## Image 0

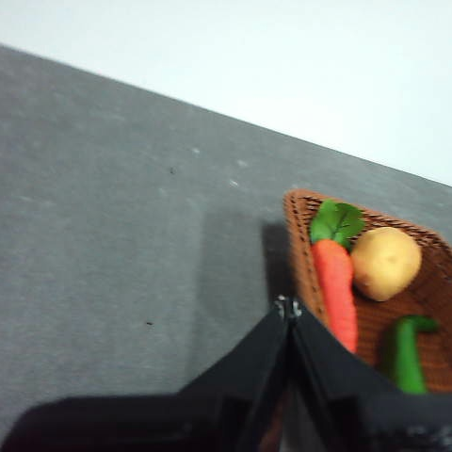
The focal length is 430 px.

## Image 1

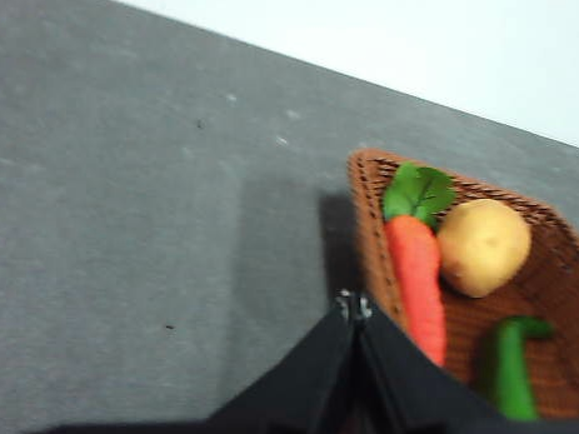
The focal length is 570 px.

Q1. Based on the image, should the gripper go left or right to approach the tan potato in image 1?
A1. right

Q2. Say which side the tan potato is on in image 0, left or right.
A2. right

